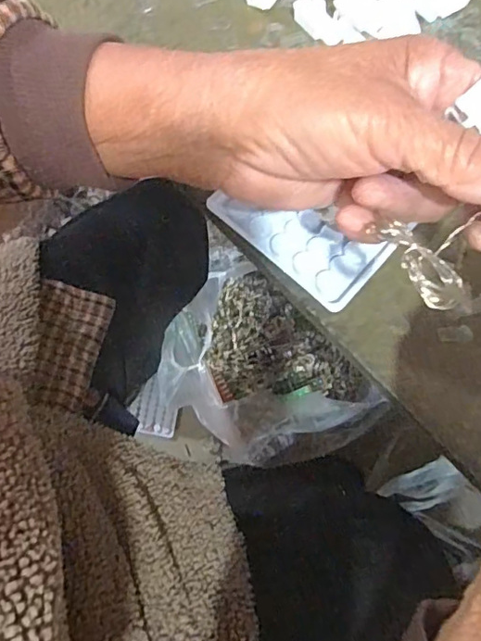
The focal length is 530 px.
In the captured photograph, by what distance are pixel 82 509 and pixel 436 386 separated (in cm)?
22.4

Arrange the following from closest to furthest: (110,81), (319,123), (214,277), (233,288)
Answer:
(319,123)
(110,81)
(214,277)
(233,288)

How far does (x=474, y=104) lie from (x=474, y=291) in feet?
0.386

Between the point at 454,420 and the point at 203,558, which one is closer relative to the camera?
the point at 454,420

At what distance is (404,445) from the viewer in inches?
37.49

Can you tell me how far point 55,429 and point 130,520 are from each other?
0.270 ft

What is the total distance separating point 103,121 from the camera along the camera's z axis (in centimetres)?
21.2

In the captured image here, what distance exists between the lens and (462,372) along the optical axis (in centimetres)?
27.4

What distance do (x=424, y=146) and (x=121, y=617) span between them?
0.321 m

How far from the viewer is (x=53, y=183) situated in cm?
25.6

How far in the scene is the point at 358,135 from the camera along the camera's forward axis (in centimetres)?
17.9

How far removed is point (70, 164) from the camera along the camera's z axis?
0.779 feet

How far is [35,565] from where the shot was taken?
0.683 ft

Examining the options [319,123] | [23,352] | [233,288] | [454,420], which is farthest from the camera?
[233,288]

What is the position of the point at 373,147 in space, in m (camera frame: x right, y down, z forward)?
(0.046, -0.061, 0.181)

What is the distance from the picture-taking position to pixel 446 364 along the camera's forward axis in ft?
0.904

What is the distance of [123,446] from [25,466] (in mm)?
177

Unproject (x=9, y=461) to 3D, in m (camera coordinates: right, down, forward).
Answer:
(-0.099, 0.060, 0.237)

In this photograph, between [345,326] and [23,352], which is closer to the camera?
[345,326]

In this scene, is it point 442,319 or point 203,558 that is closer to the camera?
point 442,319

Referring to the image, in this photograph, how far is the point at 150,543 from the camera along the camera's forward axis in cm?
38.3

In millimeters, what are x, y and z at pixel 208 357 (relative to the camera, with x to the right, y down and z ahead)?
(-50, 53, 835)

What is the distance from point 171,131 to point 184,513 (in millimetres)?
311
